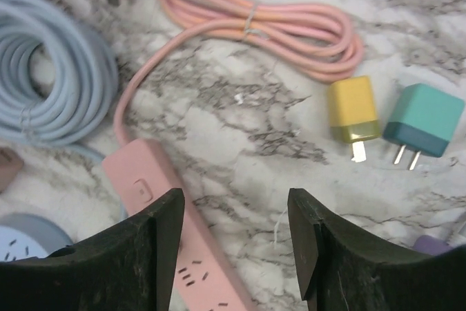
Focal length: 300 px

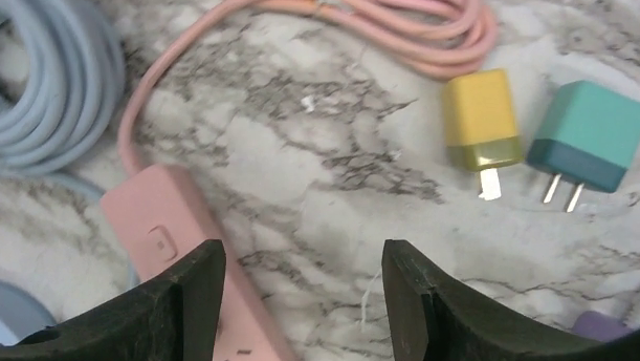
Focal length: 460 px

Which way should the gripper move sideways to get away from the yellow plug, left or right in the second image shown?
Left

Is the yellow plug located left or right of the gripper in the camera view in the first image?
Right

